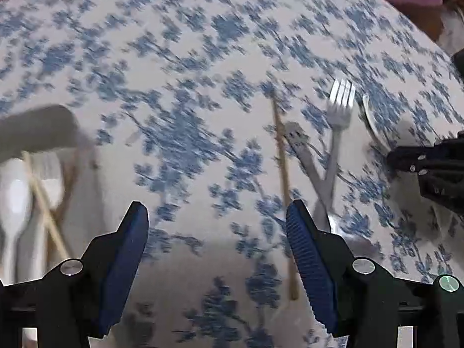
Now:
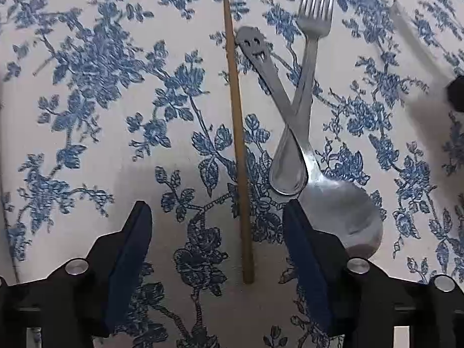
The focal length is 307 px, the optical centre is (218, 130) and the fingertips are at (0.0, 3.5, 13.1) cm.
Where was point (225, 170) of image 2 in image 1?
[278, 226]
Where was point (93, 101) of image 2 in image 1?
[180, 172]
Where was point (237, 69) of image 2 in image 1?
[284, 155]
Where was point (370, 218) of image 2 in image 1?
[372, 255]
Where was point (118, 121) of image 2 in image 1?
[202, 189]
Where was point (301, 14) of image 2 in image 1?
[329, 111]
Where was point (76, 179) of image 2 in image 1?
[172, 229]
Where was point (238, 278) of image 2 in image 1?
[287, 296]
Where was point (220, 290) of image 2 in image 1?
[276, 305]
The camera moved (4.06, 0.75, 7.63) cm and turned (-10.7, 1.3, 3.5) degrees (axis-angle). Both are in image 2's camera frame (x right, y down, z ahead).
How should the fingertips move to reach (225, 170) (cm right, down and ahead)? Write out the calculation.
Same point in image 1: (278, 226)
Lens distortion: too large to triangulate
Estimated depth ≈ 15.8 cm
Right of the camera = (x − centre x) × depth ÷ focal length = (225 − 218) × 15.8 ÷ 307 = 0.4 cm
Down from the camera = (y − centre y) × depth ÷ focal length = (170 − 130) × 15.8 ÷ 307 = 2.1 cm
From the fingertips = (right, down, depth) − fingertips = (0.4, 2.1, 15.8) − (0.0, 3.5, 13.1) = (0.4, -1.4, 2.7) cm
Between the fingers? no
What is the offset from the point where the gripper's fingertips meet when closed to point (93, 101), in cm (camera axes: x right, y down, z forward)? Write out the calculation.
Same point in image 1: (180, 172)
Lens distortion: too large to triangulate
Estimated depth ≈ 17.6 cm
Right of the camera ≈ -7.6 cm
Down from the camera ≈ -1.8 cm
From the fingertips = (right, down, depth) − fingertips = (-7.6, -1.8, 17.6) − (0.0, 3.5, 13.1) = (-7.6, -5.3, 4.5) cm
Between the fingers? no
